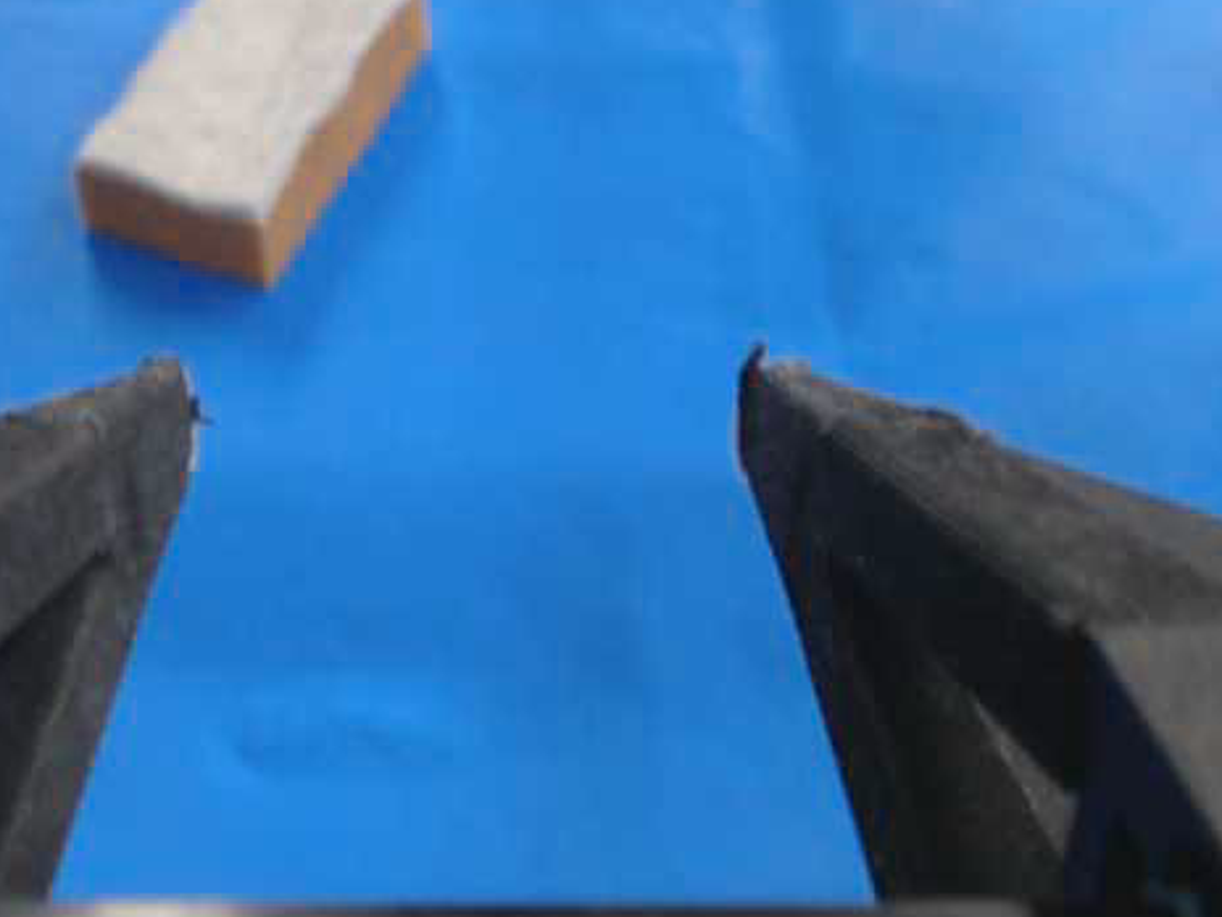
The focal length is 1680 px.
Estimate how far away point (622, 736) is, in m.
0.356
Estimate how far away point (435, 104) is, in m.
0.482
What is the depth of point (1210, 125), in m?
0.476
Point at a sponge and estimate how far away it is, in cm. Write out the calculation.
Pixel: (259, 96)
Opposite edges: (163, 37), (352, 163)
Size in the image = √((352 - 163)² + (163 - 37)²) = 227 px
True size ≈ 6.1 cm
Distance from the camera = focal length × true size / size in the image = 1680 × 6.1 / 227 = 45.1 cm
